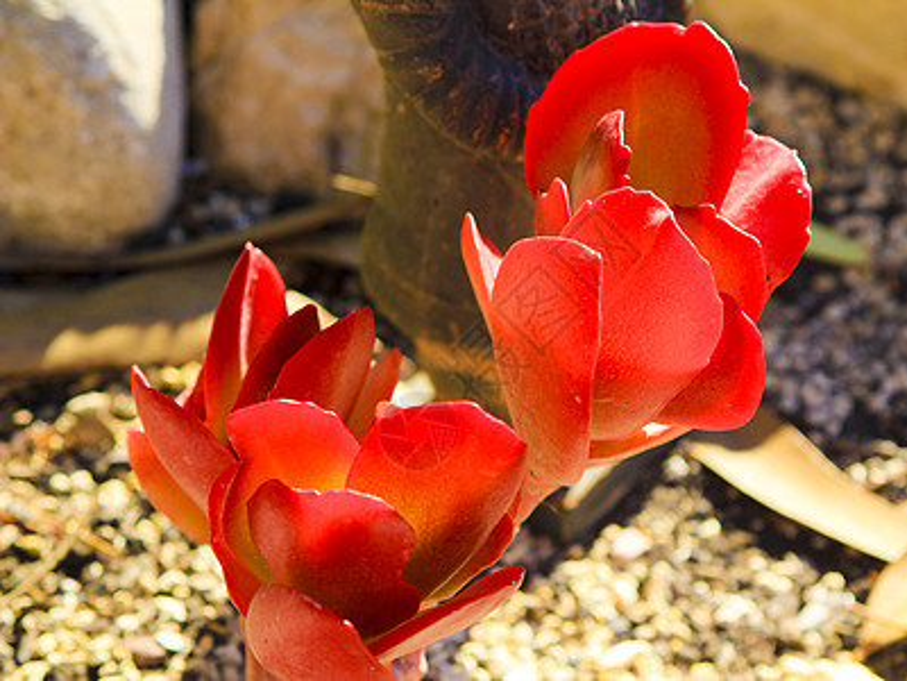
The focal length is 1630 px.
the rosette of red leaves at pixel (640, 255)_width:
0.108 m.
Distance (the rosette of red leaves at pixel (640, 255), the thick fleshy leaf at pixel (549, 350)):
0.043 m.
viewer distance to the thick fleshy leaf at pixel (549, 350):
0.527 m.
